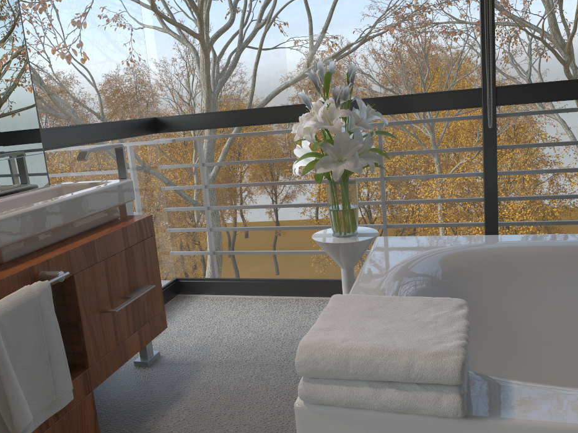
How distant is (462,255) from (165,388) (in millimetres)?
1285

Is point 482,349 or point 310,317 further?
point 310,317

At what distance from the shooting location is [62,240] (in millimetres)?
1845

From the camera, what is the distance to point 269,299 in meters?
3.16

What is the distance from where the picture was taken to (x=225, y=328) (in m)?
2.80

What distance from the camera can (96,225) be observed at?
6.60 ft

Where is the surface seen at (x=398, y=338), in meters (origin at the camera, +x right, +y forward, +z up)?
(0.21, 1.07, -0.24)

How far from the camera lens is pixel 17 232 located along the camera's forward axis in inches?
62.2

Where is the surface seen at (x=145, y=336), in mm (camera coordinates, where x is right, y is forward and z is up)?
(-553, 2114, -464)

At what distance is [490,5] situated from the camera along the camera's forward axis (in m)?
2.54

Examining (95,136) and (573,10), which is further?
(573,10)

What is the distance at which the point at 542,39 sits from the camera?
1215cm

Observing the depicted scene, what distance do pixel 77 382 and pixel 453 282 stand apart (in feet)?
4.32

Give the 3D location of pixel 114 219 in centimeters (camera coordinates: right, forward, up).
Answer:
(-68, 213, -1)

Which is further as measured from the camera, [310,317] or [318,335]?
[310,317]

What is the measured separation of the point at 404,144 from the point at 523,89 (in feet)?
157

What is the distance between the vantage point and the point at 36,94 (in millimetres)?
13346

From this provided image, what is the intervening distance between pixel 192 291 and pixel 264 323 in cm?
71

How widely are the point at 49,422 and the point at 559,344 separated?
1.69 metres

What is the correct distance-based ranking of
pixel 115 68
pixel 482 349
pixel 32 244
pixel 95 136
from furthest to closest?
pixel 115 68 > pixel 95 136 > pixel 482 349 > pixel 32 244

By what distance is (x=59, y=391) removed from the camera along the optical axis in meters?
1.51

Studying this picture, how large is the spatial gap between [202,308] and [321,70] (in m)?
1.51

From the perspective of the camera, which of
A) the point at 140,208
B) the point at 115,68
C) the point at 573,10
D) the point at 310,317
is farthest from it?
the point at 140,208
